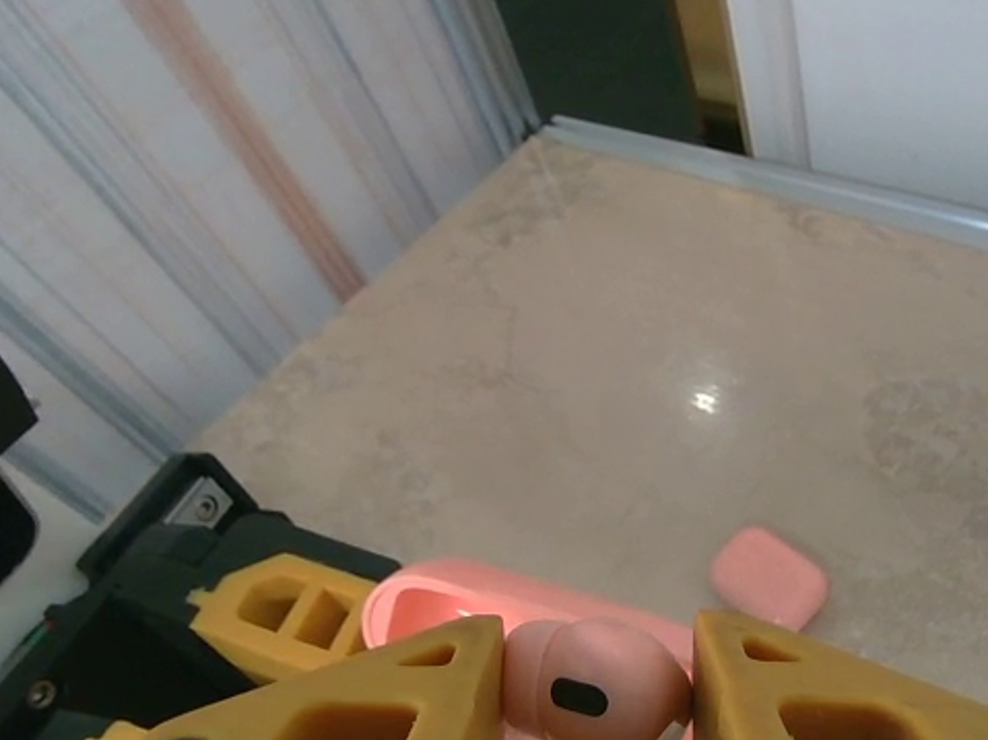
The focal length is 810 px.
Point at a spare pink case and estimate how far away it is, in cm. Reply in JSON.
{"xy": [770, 576], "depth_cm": 42.9}
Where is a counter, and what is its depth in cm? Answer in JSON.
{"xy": [931, 409], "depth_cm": 48.9}
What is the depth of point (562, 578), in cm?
48.5
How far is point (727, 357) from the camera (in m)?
0.562
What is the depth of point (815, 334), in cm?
55.2
